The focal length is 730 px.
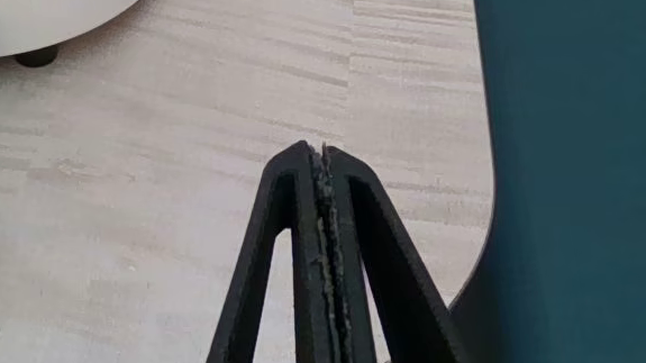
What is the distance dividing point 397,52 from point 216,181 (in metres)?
0.131

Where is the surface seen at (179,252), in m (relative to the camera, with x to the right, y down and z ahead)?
(-0.056, 0.027, 0.276)

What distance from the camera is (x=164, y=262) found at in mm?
273

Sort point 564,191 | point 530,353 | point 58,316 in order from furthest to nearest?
point 564,191 > point 530,353 > point 58,316

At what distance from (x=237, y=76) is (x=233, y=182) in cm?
6.8

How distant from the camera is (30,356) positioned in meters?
0.239

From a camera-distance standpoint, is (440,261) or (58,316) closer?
(58,316)

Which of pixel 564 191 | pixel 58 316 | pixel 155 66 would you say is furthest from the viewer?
pixel 564 191

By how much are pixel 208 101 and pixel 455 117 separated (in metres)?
0.117

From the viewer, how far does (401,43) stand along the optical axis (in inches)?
15.16

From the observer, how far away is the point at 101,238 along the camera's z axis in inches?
10.83

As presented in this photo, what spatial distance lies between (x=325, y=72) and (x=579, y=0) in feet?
2.504

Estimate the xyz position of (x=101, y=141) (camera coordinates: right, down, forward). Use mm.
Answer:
(-97, -18, 308)

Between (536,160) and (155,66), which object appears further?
(536,160)

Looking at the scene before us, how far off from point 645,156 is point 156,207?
2.214 ft

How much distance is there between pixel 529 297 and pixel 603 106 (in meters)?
0.310

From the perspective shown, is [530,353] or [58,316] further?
[530,353]

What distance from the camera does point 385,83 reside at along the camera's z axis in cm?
36.1

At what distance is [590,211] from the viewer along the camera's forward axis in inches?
29.63

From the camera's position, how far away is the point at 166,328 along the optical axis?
0.834ft

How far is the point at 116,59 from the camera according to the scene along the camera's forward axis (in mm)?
345

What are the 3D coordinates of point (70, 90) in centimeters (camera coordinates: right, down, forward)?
(-11.7, -4.2, 32.6)

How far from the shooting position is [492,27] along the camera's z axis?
94.9 cm
